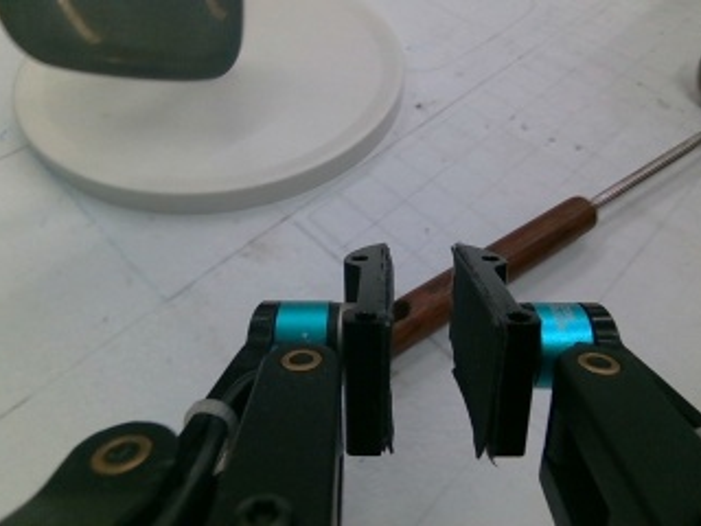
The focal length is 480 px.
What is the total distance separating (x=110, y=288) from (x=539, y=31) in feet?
0.99

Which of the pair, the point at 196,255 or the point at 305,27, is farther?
the point at 305,27

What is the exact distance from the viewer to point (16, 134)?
249mm

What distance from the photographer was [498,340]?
7.5 cm

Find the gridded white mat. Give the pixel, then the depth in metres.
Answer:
(75, 318), 0.190 metres

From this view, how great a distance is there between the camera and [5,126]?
0.832 ft

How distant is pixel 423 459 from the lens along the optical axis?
159mm

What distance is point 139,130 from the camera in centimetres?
23.5

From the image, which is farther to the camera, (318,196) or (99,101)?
(99,101)

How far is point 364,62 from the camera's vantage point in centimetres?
27.0

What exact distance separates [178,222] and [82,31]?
0.08 meters

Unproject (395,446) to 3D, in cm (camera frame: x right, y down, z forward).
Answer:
(1.6, 6.3, 16.1)

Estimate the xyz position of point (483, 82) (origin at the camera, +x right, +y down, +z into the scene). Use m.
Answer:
(0.079, -0.107, 0.277)

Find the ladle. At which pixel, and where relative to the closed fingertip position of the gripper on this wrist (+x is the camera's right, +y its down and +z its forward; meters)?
(546, 237), offset (0.066, -0.017, 0.083)

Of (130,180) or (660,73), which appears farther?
(660,73)

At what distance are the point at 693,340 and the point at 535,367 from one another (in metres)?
0.15

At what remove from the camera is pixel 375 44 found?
280 millimetres

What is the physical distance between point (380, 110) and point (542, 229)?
0.10 meters

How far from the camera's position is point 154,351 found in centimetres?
18.2
